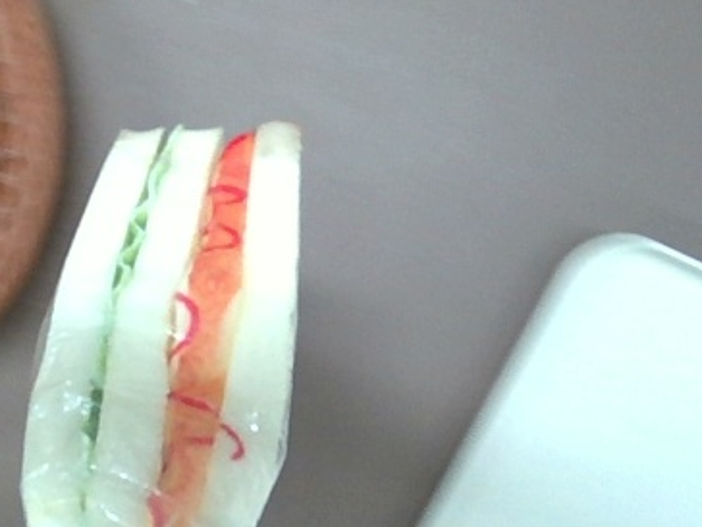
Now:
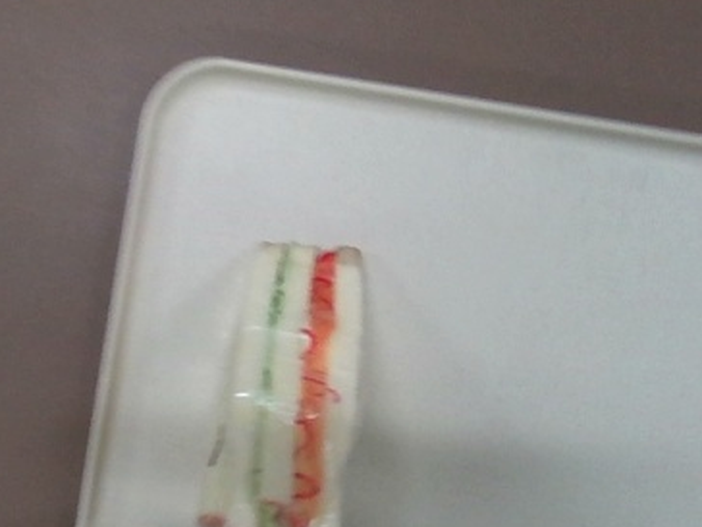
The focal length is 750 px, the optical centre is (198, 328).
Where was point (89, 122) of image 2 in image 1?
[508, 254]
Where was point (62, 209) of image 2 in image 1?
[458, 321]
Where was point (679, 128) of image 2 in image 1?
out of view
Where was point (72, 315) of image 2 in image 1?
[435, 413]
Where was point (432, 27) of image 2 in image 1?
out of view
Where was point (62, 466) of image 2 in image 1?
out of view
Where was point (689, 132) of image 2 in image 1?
out of view
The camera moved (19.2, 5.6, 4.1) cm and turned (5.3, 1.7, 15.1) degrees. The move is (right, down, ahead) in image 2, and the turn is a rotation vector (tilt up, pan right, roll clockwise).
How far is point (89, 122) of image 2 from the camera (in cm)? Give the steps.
Match in image 1: (508, 254)
Lens distortion: small
Corrected for the turn = (508, 254) rotated by (-5.3, -1.7, -15.1) degrees = (459, 250)
Parallax in x = 459 - 89 = 370 px
Pixels from centre = 459 - 198 = 261 px
Depth = (focal length * move right - pixels from centre * move ahead) / parallax = (750 * 19.2 - 261 * 4.1) / 370 = (14400 - 1070.1) / 370 = 13329.9 / 370 = 36.0 cm
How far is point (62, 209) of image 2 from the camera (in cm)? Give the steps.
Match in image 1: (458, 321)
Lens distortion: small
Corrected for the turn = (458, 321) rotated by (-5.3, -1.7, -15.1) degrees = (432, 325)
Parallax in x = 432 - 62 = 370 px
Pixels from centre = 432 - 198 = 234 px
Depth = (focal length * move right - pixels from centre * move ahead) / parallax = (750 * 19.2 - 234 * 4.1) / 370 = (14400 - 959.4) / 370 = 13440.6 / 370 = 36.3 cm
